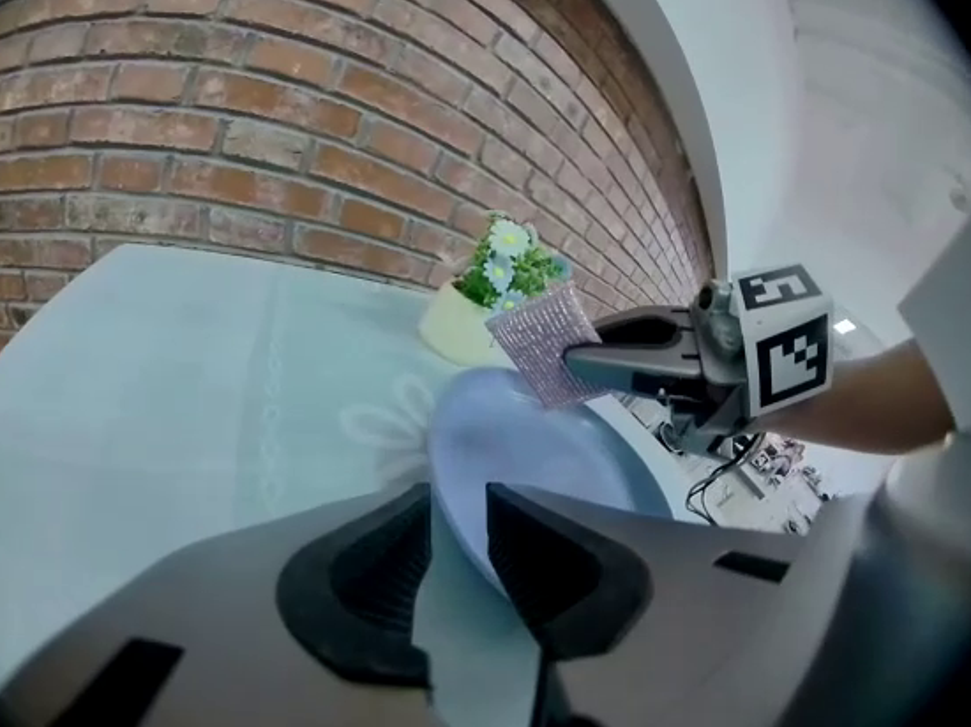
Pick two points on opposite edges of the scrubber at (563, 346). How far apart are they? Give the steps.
Physical size ~ 7.2 cm
Edges: (519, 371), (595, 330)
Apparent size = sqrt((595 - 519)**2 + (371 - 330)**2) = 86 px
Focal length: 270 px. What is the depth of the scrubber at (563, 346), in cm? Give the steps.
Depth = focal length * physical size / apparent size = 270 * 7.2 / 86 = 22.6 cm
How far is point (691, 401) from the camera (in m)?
0.161
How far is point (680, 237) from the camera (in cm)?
83.2
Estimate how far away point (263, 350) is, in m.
0.198
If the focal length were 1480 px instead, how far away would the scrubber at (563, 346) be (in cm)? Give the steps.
Depth = focal length * physical size / apparent size = 1480 * 7.2 / 86 = 123.9 cm
